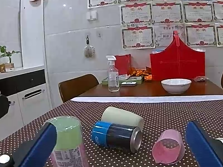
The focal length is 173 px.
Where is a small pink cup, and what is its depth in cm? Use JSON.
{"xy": [168, 150], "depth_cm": 33.1}
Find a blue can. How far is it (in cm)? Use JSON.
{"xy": [117, 136], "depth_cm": 37.7}
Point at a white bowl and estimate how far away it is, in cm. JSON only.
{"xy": [176, 86], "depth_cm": 84.0}
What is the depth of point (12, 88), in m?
1.24
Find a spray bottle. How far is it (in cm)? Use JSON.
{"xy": [113, 75], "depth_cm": 103.5}
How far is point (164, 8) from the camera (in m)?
1.35
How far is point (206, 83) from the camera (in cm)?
102.8
